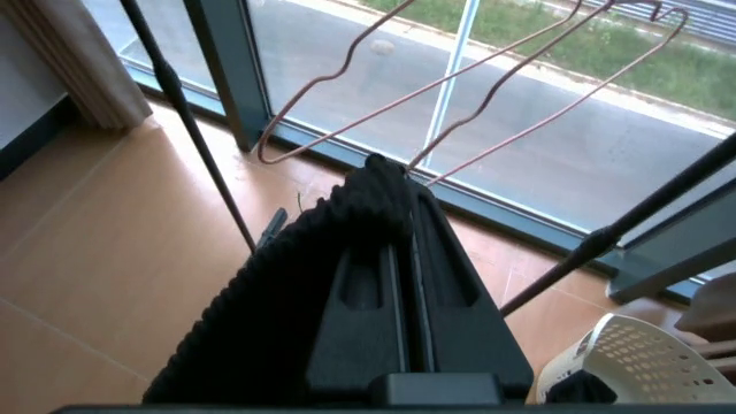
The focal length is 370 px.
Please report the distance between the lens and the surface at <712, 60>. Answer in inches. 32.0 in.
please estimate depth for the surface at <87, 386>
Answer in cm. 100.1 cm.
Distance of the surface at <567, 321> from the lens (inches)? 47.4 in.
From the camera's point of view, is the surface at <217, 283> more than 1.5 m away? No.
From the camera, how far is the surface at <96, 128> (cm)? 140.2 cm.
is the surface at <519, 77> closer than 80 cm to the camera No.
